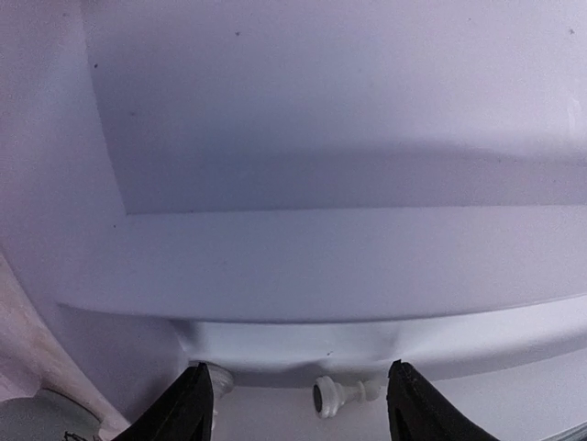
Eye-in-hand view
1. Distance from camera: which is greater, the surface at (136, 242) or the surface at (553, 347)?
Of the surface at (136, 242) and the surface at (553, 347), the more distant from the viewpoint is the surface at (553, 347).
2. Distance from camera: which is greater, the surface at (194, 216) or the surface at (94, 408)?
Of the surface at (194, 216) and the surface at (94, 408), the more distant from the viewpoint is the surface at (94, 408).
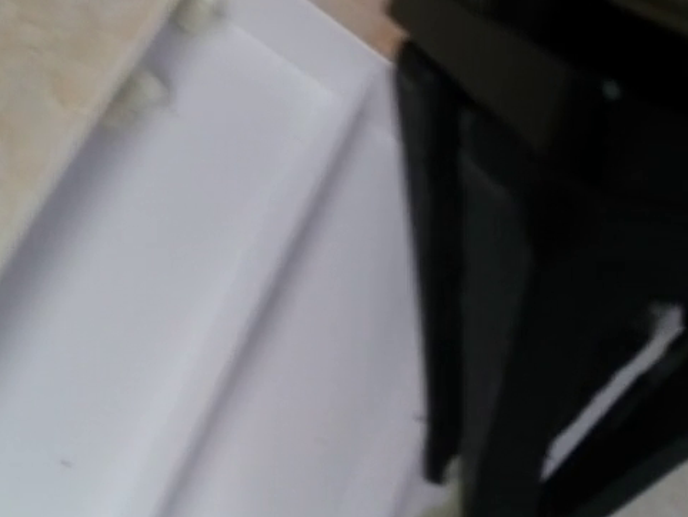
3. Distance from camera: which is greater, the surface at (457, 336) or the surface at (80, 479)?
Of the surface at (457, 336) and the surface at (80, 479), the more distant from the viewpoint is the surface at (80, 479).
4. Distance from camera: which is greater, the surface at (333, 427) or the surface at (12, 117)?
Of the surface at (333, 427) and the surface at (12, 117), the more distant from the viewpoint is the surface at (333, 427).
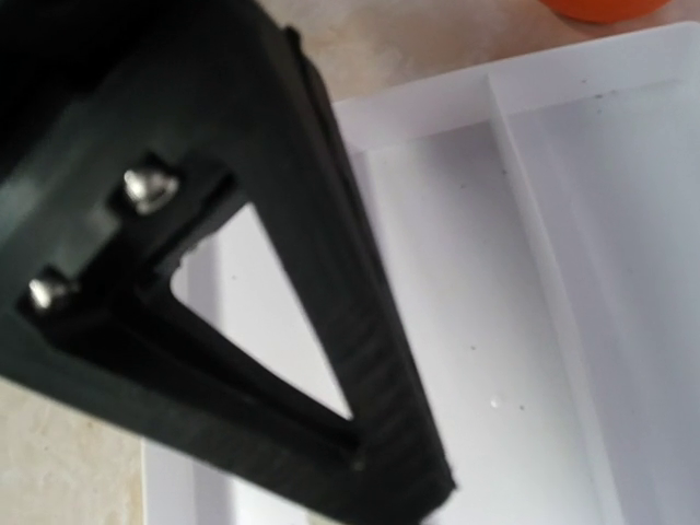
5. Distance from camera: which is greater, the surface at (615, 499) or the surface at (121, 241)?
Of the surface at (615, 499) and the surface at (121, 241), the more distant from the viewpoint is the surface at (615, 499).
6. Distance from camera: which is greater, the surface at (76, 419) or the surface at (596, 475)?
Of the surface at (76, 419) and the surface at (596, 475), the more distant from the viewpoint is the surface at (76, 419).
